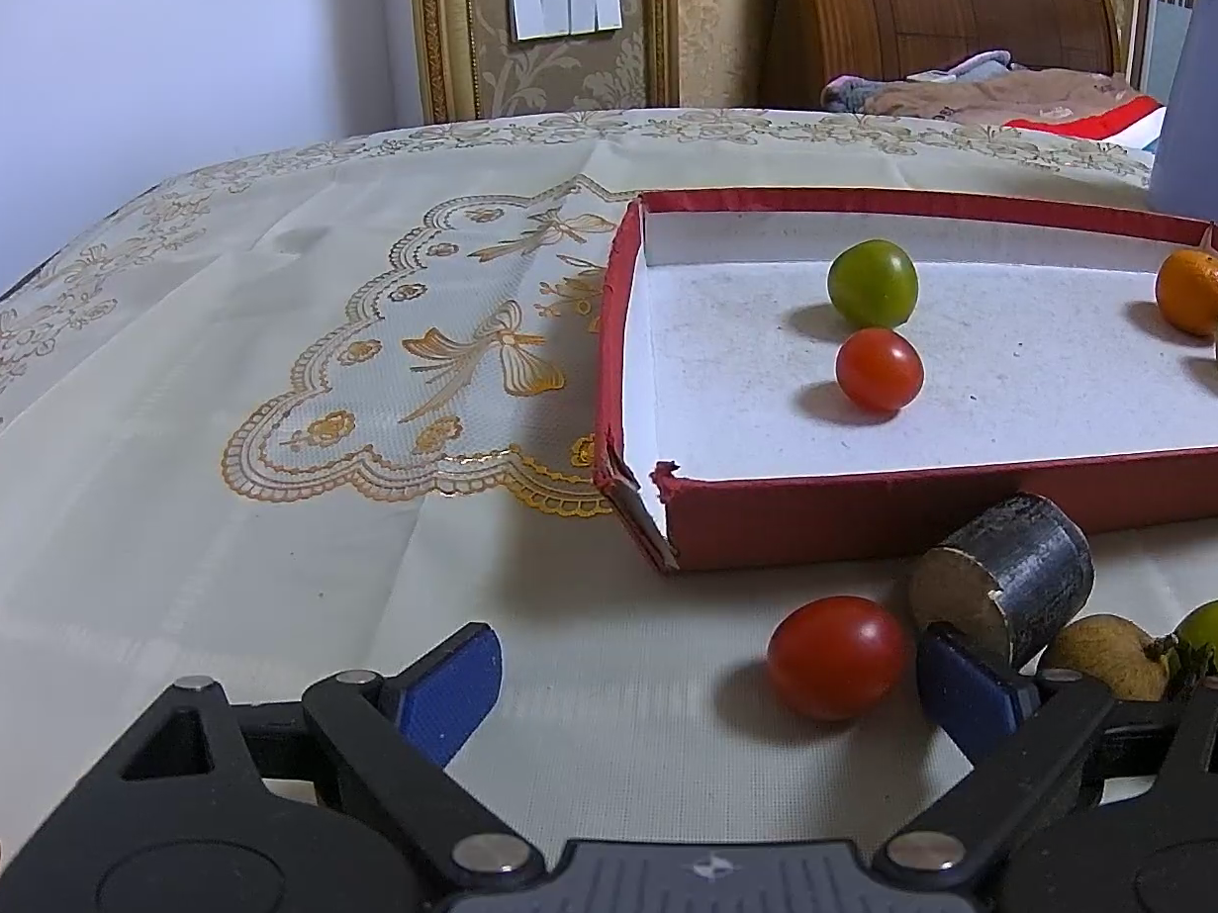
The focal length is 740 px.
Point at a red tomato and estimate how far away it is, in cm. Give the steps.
Position in the image: (879, 370)
Edge pixels: (847, 340), (909, 402)
Span in pixels = √((909 − 847)² + (402 − 340)²) = 88 px
Real span ≈ 2.7 cm
Depth = focal length × real span ÷ span in pixels = 740 × 2.7 ÷ 88 = 22.7 cm
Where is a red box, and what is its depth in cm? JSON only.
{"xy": [1147, 492], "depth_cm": 17.4}
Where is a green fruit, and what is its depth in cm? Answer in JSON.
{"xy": [873, 282], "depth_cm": 26.1}
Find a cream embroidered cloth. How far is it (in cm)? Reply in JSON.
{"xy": [323, 393], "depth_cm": 24.4}
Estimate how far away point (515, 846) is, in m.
0.06
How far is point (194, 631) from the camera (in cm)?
15.5
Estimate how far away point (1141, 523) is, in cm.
18.5
